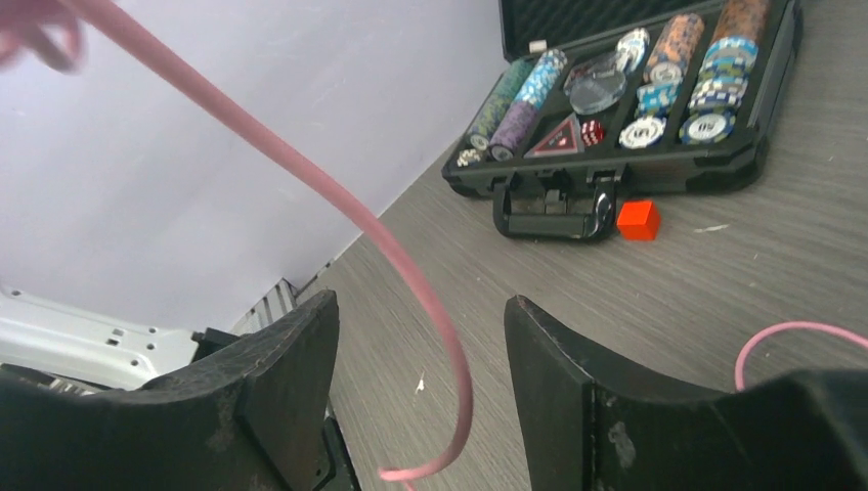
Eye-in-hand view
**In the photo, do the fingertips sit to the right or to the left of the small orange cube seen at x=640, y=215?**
left

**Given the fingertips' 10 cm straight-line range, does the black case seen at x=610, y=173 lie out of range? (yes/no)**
yes

